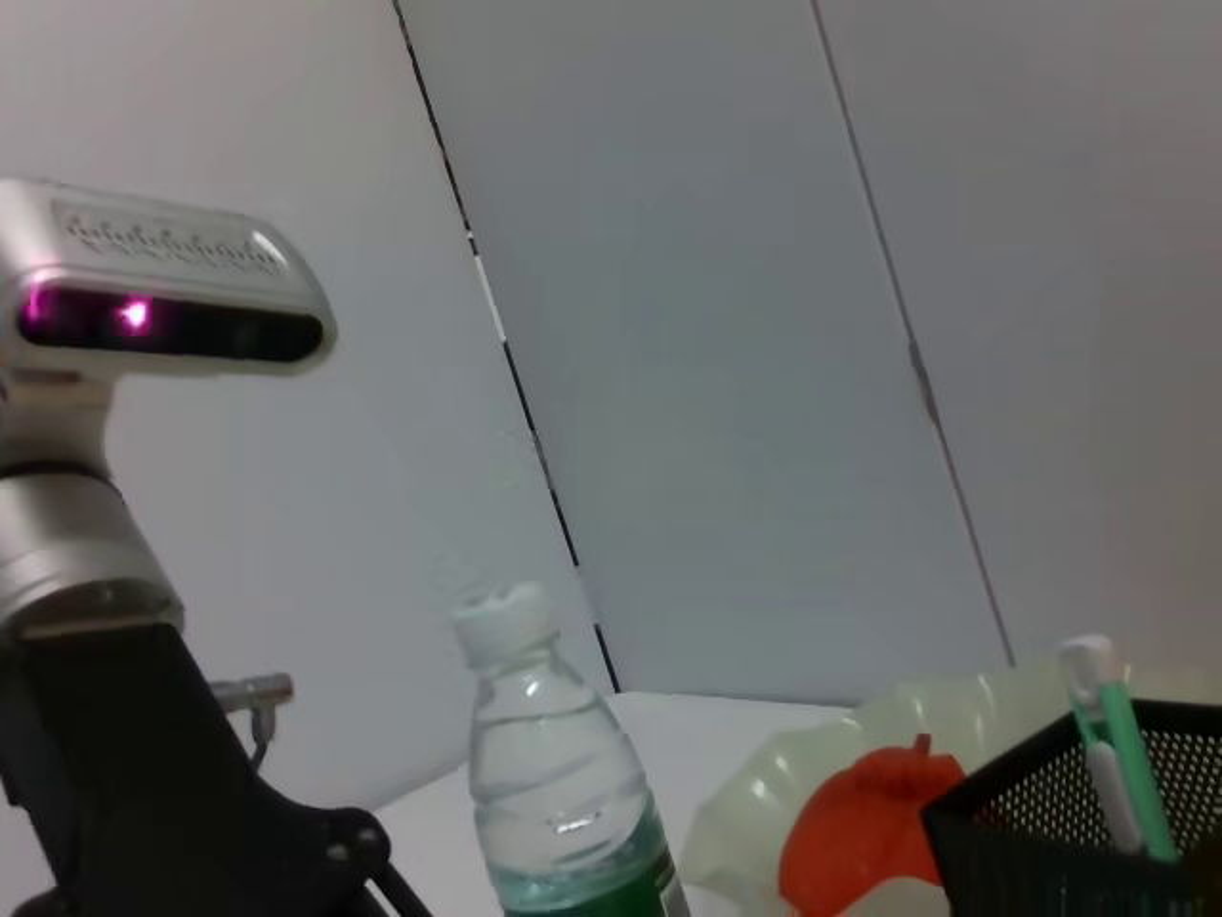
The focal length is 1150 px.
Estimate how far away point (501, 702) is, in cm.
37.3
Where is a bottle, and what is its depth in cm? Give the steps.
Position in the image: (566, 812)
Edge pixels: (473, 791), (629, 742)
Size in the image = √((629 - 473)² + (791 - 742)²) = 164 px
Actual size ≈ 5.3 cm
Depth = focal length · actual size / size in the image = 1150 · 5.3 / 164 = 37.2 cm
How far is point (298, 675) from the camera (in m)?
0.832
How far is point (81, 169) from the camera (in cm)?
79.1
